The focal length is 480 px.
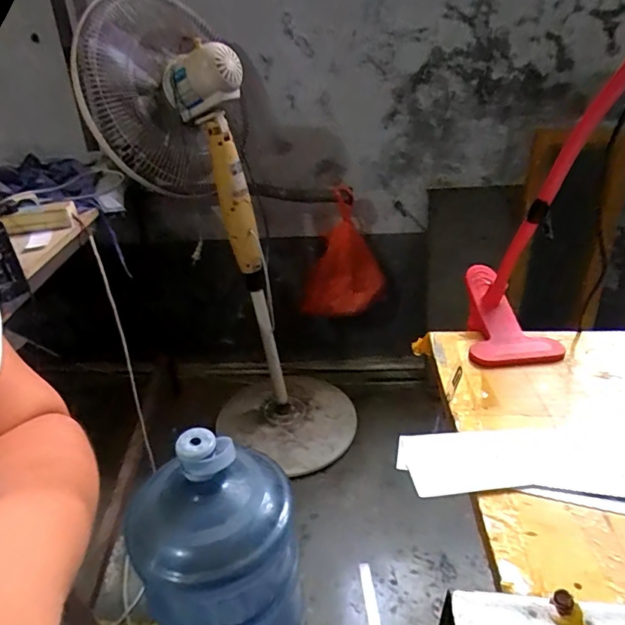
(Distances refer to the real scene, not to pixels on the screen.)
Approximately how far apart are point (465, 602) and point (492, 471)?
0.085 metres

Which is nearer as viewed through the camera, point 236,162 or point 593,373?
point 593,373

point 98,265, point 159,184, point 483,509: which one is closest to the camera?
point 483,509

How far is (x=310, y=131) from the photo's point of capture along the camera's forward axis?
125.0cm

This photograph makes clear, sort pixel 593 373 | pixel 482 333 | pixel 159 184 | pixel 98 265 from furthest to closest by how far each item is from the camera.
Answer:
pixel 159 184 → pixel 98 265 → pixel 482 333 → pixel 593 373

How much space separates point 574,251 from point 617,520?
1.882ft

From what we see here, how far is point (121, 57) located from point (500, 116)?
3.053ft

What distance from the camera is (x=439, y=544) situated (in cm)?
101.3

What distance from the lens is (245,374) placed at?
156.4 centimetres

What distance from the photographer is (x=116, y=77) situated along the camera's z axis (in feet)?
3.187

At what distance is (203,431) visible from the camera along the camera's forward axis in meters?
0.695

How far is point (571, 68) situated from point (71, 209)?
1.109 meters

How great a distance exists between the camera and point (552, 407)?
0.339 m

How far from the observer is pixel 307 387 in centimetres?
144.2

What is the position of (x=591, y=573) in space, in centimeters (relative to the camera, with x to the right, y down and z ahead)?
(13.3, 12.5, 23.4)

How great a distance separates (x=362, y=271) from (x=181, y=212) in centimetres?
55.0

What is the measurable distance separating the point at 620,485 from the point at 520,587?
0.094 metres

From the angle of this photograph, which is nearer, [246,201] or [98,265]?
[98,265]

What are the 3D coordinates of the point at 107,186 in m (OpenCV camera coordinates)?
(-0.426, -0.262, 0.977)

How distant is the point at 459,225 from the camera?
136.4 cm

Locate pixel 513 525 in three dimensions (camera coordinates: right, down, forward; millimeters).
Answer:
(107, 113, 259)

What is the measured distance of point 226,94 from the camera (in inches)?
36.16

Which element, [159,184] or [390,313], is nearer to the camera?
[159,184]
